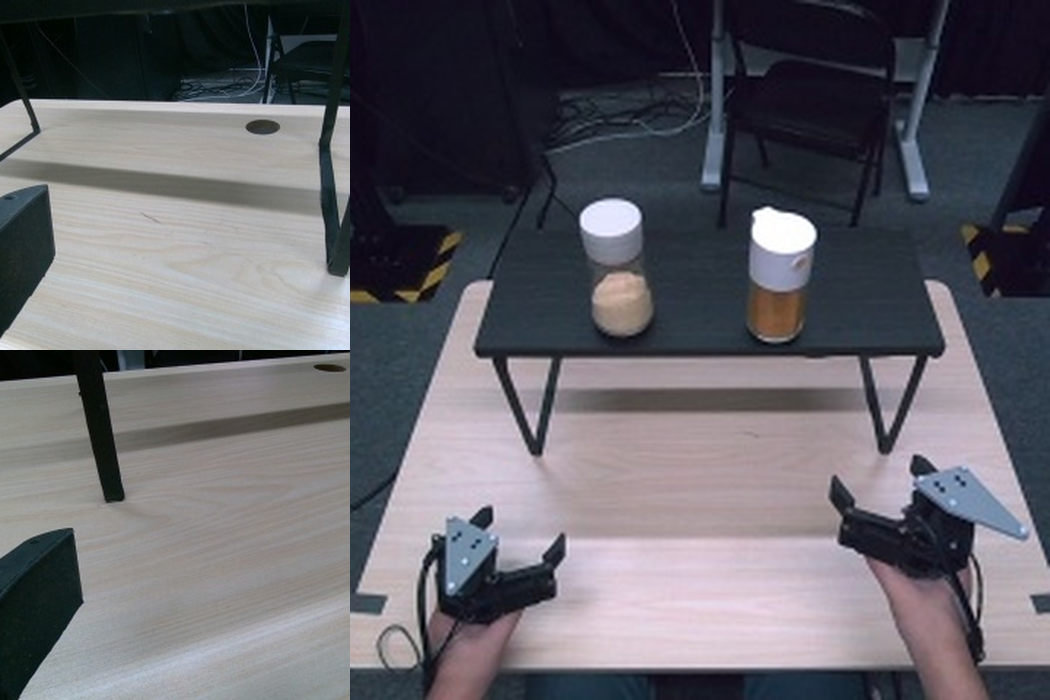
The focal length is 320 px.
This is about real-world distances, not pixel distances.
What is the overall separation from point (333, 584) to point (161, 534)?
0.335 feet

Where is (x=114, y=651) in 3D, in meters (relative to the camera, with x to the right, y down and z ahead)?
(-0.026, 0.055, 0.139)

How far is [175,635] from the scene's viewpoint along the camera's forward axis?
14.3 cm

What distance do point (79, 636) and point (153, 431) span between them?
0.23m

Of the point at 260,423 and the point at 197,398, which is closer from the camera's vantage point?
the point at 260,423

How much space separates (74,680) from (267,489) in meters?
0.17

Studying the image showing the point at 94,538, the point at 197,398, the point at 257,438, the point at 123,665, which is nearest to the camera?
the point at 123,665

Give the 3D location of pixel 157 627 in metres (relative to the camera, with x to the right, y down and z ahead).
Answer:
(-0.007, 0.047, 0.147)

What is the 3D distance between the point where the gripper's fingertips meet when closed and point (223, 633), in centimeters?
5.1

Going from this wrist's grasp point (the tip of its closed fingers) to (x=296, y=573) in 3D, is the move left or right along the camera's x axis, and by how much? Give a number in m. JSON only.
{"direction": "right", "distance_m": 0.047}

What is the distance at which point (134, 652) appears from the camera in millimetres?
138

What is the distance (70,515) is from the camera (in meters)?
0.22

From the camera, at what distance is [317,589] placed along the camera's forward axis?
0.516 feet

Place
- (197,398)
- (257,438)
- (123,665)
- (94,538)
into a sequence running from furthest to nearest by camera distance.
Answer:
(197,398)
(257,438)
(94,538)
(123,665)

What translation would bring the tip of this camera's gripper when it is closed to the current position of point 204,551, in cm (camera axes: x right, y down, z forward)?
(-0.2, 0.8, 7.1)

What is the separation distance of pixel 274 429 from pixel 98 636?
0.26 m

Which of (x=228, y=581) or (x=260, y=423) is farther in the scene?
(x=260, y=423)

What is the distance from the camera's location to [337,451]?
0.903 feet

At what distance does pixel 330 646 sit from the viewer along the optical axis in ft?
0.44

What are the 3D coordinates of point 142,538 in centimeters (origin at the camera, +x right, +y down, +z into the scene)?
(-1.9, 0.8, 19.5)

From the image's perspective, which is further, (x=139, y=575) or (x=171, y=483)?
(x=171, y=483)

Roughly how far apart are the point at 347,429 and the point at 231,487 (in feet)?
0.57

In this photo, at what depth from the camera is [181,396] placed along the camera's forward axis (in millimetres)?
404

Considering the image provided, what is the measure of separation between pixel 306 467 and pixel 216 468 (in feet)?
0.25

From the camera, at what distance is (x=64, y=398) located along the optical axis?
403mm

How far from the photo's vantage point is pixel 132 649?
0.14 m

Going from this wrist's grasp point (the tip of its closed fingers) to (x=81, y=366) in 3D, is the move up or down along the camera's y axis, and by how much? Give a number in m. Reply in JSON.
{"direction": "up", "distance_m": 0.097}
